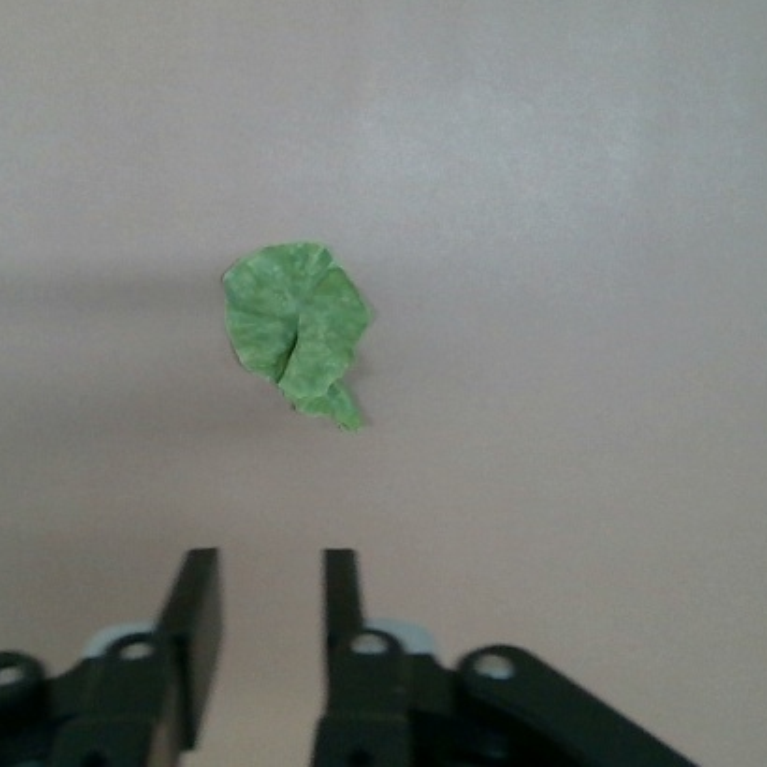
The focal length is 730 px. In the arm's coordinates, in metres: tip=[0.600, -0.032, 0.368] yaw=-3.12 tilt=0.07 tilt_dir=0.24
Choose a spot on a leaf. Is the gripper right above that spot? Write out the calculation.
Leaf: at (300, 317)
Spot straight below the gripper: (332, 335)
Error right in the image ~ -0.024 m
Error up in the image ~ 0.015 m
Image right, in the arm's axes = (cos(yaw), sin(yaw)) = (cos(-3.12), sin(-3.12)) = (-1.000, -0.022)
Image up, in the arm's axes = (-sin(yaw), cos(yaw)) = (0.022, -1.000)
Move = error right * image right + error up * image up = -0.024 * (-1.000, -0.022) + 0.015 * (0.022, -1.000) = (0.024, -0.014) m
New position = tip + move = (0.600, -0.032) + (0.024, -0.014) = (0.624, -0.046) m
Length of the move = sqrt(0.024**2 + (-0.014)**2) = 0.028 m
Lined up (within 0.02 m)? 0.028 >= 0.02, so no
